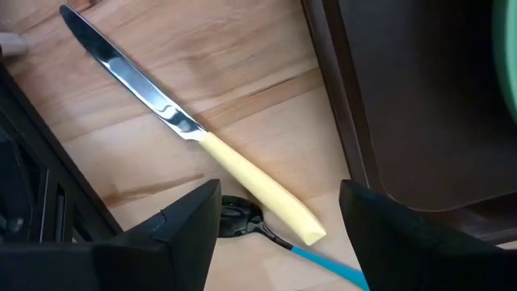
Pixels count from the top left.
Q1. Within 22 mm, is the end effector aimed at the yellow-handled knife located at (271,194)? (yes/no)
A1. No

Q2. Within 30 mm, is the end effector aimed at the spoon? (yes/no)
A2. No

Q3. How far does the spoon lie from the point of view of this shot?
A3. 196 mm

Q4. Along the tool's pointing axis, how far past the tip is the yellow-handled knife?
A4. 67 mm

